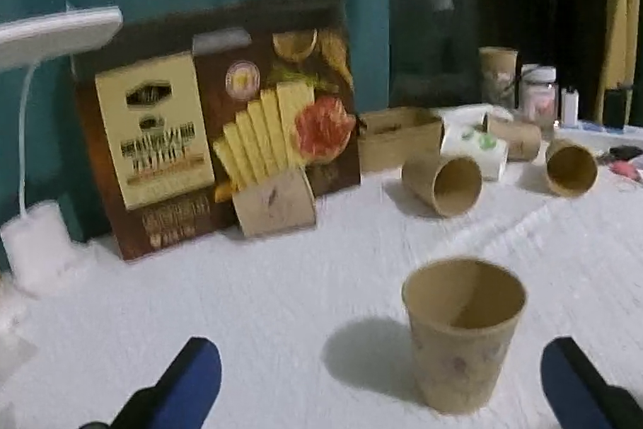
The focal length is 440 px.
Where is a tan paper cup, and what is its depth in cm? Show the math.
Position in the image: (464, 306)
Edges: (425, 400), (477, 259)
Apparent size = sqrt((477 - 425)^2 + (400 - 259)^2) = 150 px
Actual size ≈ 9.8 cm
Distance = focal length * actual size / apparent size = 440 * 9.8 / 150 = 28.7 cm
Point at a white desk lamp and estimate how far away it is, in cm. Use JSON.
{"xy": [39, 248], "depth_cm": 38.9}
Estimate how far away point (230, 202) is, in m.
0.495
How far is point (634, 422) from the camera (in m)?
0.070
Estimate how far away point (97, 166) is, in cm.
39.1
